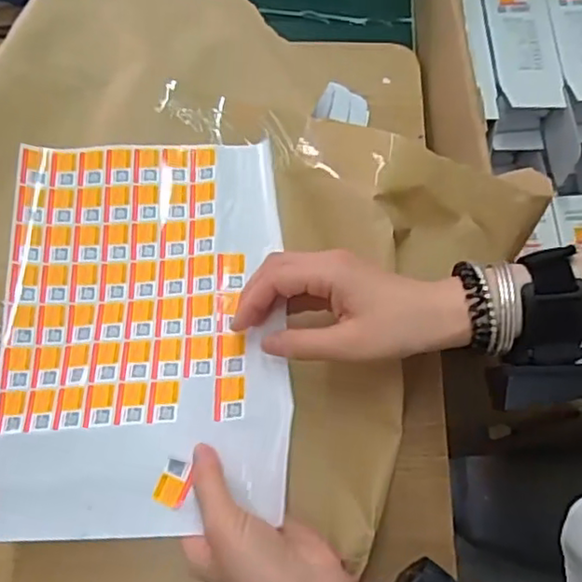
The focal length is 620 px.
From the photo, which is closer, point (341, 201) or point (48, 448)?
point (48, 448)

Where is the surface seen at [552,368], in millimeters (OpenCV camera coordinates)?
(151, 46, 377)

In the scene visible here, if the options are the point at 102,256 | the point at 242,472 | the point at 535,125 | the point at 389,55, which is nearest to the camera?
the point at 242,472

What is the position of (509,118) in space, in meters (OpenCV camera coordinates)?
(0.247, -0.196, 0.745)

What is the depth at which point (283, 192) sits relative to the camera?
481 mm

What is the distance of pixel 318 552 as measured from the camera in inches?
13.20

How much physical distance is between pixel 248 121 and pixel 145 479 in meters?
0.291

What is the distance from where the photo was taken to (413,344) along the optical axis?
1.193 ft

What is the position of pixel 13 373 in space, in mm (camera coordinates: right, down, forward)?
(-197, 59, 419)

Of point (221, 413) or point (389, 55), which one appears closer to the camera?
point (221, 413)

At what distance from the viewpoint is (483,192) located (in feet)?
1.501

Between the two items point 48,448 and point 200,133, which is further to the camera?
point 200,133

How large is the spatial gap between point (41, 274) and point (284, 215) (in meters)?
0.188

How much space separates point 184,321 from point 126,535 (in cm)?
14.6

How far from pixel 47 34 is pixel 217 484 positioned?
402mm

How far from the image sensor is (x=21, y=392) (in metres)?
0.413

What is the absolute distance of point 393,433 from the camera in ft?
1.427

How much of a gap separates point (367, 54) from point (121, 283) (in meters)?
0.362

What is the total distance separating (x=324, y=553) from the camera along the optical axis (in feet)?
1.107

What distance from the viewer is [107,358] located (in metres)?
0.417

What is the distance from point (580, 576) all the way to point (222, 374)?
0.259 metres

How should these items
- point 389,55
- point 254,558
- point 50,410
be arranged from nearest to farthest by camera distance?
point 254,558
point 50,410
point 389,55

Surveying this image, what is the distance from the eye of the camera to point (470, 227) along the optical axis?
0.465 m
